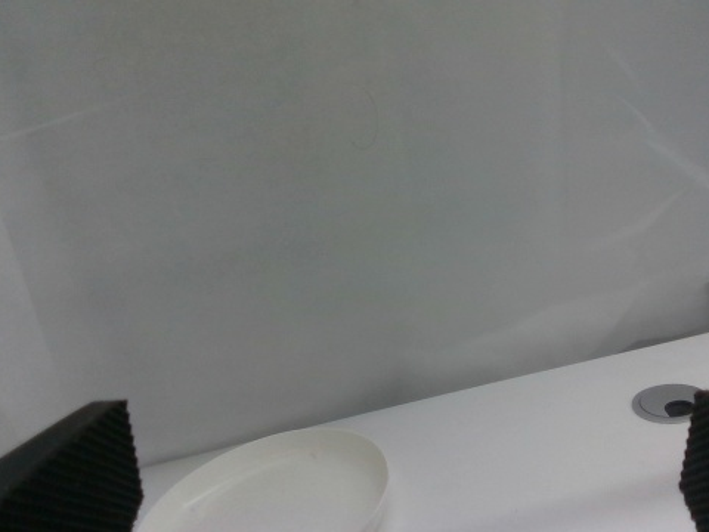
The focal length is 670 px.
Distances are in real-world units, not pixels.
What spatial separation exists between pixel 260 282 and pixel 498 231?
216 mm

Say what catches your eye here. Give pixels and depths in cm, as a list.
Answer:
- white backdrop (361, 194): 57.2 cm
- small round grommet (669, 402): 49.7 cm

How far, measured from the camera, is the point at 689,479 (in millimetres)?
116

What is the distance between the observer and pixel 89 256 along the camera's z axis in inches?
22.50

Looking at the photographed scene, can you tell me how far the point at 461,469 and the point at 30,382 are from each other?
15.05 inches

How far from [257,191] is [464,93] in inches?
7.56

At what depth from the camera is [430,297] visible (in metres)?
0.60

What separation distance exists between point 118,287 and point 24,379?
120 mm

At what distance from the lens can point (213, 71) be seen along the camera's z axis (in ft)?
1.77

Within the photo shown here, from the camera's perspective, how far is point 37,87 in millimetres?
533

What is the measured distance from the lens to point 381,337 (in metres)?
0.61

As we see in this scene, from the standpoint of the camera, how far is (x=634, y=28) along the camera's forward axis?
56.2 cm

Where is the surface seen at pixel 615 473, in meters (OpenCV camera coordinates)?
(0.171, 0.136, 0.434)

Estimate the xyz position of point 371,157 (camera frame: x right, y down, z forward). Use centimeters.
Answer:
(1.4, -9.2, 56.5)

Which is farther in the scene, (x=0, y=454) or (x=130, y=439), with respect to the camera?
(x=0, y=454)

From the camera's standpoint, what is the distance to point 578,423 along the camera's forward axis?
502 mm

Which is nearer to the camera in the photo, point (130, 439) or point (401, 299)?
point (130, 439)

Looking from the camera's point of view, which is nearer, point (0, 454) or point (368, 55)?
point (368, 55)
